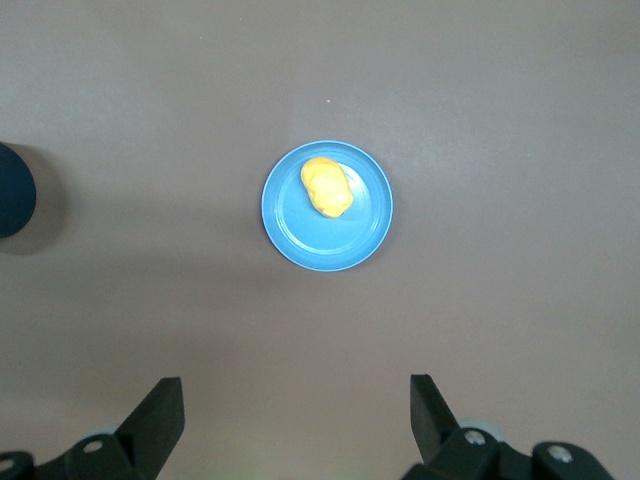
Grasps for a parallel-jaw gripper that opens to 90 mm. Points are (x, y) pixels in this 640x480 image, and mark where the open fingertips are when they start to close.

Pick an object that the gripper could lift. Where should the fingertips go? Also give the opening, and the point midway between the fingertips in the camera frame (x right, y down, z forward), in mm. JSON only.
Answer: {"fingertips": [[303, 197], [353, 175]], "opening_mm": 81, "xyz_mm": [8, -82, 577]}

